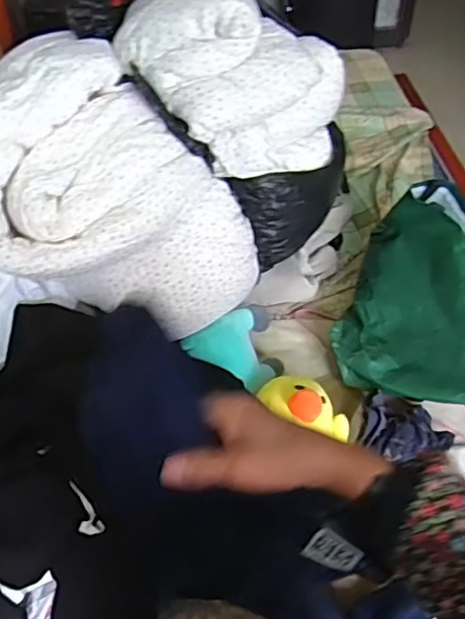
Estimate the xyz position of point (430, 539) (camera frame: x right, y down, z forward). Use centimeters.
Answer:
(12.6, 14.7, 36.0)

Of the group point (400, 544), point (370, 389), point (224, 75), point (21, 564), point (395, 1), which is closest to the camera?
point (400, 544)

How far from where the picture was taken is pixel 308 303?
3.713ft

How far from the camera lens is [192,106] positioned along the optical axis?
847 mm

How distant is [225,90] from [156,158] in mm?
129

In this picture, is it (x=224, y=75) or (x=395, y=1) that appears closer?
(x=224, y=75)

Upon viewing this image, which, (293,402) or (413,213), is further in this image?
(413,213)

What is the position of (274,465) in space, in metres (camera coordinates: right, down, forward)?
(0.029, 0.107, 0.401)

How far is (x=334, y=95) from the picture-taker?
0.908 m

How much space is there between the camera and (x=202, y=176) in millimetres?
879

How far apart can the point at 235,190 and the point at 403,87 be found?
2.895ft

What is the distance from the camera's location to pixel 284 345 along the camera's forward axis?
1106 mm

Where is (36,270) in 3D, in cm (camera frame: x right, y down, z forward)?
(-25.0, -4.7, 83.2)

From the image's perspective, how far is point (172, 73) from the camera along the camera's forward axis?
0.858m

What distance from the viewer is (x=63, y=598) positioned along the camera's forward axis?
761 mm

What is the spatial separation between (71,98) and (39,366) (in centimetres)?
35.3

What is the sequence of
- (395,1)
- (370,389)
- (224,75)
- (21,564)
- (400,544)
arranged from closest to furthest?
1. (400,544)
2. (21,564)
3. (224,75)
4. (370,389)
5. (395,1)

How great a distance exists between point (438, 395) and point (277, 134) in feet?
1.525

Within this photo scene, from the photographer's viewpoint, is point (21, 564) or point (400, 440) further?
point (400, 440)

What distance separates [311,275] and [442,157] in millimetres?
536

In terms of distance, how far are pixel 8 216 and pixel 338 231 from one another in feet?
2.033

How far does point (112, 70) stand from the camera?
0.860 meters

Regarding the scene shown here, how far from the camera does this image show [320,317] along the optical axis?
3.670ft
